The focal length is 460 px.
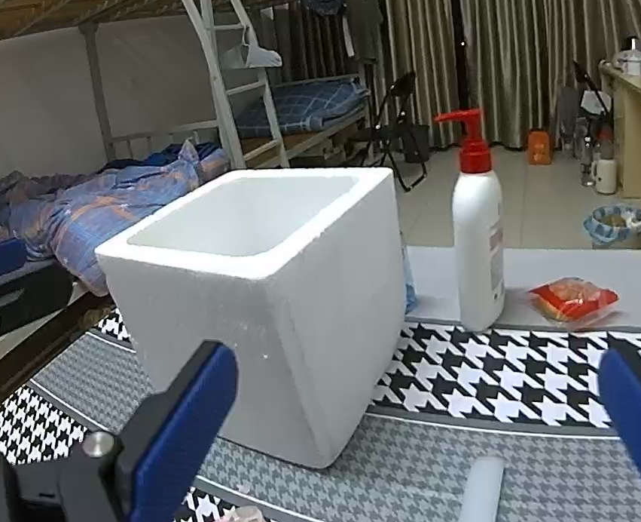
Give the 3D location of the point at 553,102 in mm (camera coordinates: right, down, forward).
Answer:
(1845, -1268, 3219)

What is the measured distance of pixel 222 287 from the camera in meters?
0.25

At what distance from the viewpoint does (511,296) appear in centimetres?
44.9

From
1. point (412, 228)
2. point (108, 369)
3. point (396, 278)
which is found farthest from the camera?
point (412, 228)

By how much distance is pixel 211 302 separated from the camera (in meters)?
0.26

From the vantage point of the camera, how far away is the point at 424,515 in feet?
0.84

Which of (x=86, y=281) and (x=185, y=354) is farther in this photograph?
(x=86, y=281)

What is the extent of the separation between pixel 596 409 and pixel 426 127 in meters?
3.44

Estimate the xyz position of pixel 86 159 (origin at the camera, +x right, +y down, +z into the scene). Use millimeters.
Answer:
(-1423, -551, 2467)

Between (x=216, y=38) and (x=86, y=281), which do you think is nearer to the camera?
(x=86, y=281)

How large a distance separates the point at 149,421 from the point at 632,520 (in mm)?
272

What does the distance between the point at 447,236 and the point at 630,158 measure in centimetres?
115.1

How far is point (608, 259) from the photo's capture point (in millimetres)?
462

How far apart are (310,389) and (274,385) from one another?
0.072ft

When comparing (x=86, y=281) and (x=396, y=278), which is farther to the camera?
(x=86, y=281)

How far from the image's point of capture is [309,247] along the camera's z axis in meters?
0.26

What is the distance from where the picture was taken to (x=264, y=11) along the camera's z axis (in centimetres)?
375.1

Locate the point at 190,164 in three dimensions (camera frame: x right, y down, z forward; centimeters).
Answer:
(-52.7, -36.4, 176.0)

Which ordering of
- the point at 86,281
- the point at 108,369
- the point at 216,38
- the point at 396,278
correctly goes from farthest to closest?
the point at 216,38 → the point at 86,281 → the point at 108,369 → the point at 396,278

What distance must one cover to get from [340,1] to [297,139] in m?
1.00

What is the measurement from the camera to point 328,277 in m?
0.28

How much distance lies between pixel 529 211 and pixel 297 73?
8.740ft

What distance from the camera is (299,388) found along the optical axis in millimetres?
268
